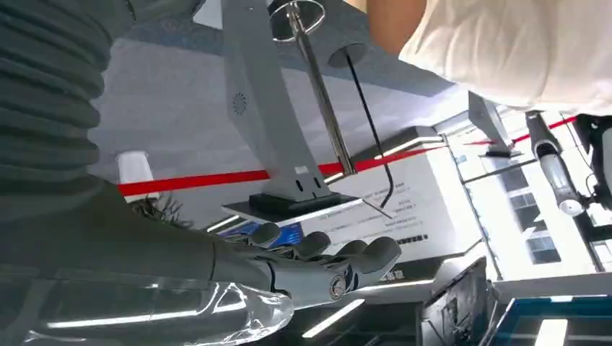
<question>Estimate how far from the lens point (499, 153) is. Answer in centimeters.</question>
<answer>302.7 centimeters</answer>
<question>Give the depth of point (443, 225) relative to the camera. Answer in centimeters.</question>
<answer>511.2 centimeters</answer>
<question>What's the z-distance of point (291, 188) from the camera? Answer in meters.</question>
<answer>1.156 meters</answer>
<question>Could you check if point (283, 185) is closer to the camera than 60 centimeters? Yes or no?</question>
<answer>no</answer>
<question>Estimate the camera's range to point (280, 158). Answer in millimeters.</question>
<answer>1200 millimeters</answer>
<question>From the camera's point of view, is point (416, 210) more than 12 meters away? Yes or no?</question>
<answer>no</answer>
